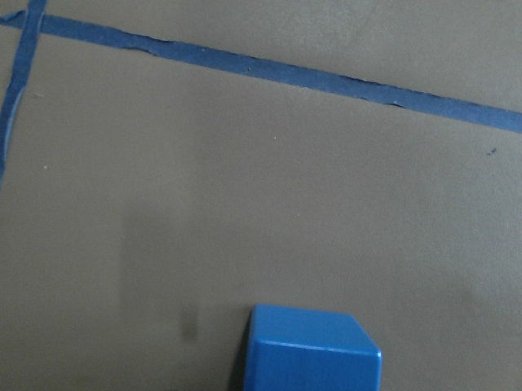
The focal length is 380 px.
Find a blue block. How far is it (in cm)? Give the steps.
Pixel: (302, 349)
Endpoints: (248, 347), (378, 347)
Span in pixels = 378 - 248 = 130 px
Actual span ≈ 4.9 cm
Distance = focal length * actual span / span in pixels = 380 * 4.9 / 130 = 14.3 cm
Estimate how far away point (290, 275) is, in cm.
18.8
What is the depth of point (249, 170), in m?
0.19
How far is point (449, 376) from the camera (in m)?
0.19
